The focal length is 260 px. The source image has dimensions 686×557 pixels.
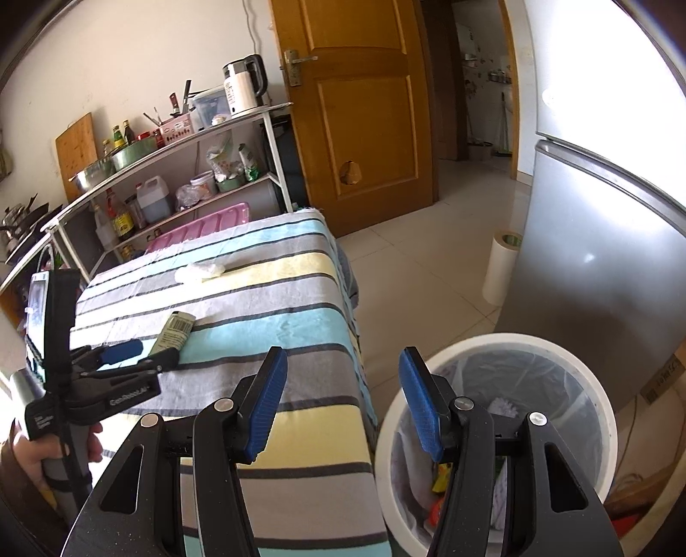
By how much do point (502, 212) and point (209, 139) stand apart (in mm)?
1759

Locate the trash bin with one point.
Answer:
(596, 388)

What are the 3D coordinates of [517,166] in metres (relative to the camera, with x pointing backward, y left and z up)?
(-1.771, -1.553, 1.079)

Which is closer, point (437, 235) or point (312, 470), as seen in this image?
point (312, 470)

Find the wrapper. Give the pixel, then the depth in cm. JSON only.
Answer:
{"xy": [174, 332], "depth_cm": 23.8}

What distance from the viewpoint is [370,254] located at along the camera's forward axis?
1211 millimetres

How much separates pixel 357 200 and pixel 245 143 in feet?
2.181

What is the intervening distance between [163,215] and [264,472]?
1328 millimetres

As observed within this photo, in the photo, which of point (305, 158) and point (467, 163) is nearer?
point (305, 158)

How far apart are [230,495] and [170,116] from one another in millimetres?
1365

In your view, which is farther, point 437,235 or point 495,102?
point 495,102

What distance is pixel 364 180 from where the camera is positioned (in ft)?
4.112

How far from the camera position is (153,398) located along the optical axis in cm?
18.9

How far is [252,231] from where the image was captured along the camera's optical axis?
416 millimetres

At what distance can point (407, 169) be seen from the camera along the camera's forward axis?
4.324 feet

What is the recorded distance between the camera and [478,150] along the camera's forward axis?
2.350 metres

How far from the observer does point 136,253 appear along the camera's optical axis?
1096 millimetres

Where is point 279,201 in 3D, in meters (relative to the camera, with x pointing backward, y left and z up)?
(-1.357, 0.336, 0.475)

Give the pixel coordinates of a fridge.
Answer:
(600, 257)

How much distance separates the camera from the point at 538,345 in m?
0.215
